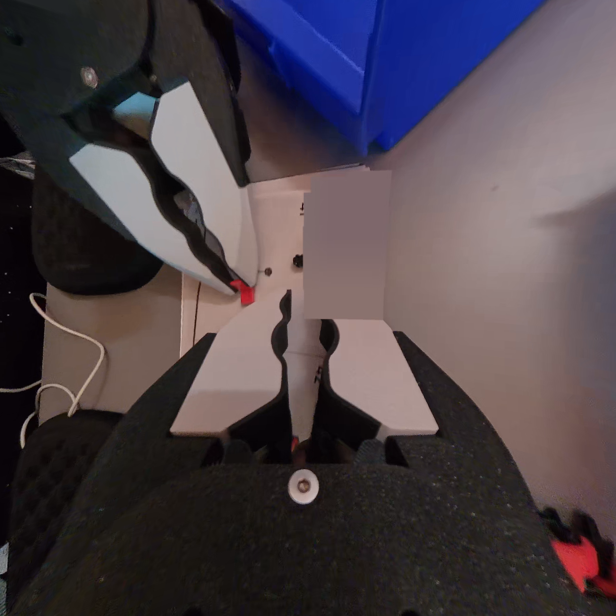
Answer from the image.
Q: Distance from camera to the sheets at (277, 225): does it exceed 9.8 centimetres?
A: Yes.
Q: please estimate depth for point (543, 269)
Give it in centimetres. Roughly is fine. Write numbers in words.
A: Twelve centimetres.
Q: If you stretched a string from point (422, 596) straight to point (599, 270), how long would it be? Give it in centimetres. Roughly is fine. Write numbers in words.
A: Fifteen centimetres.
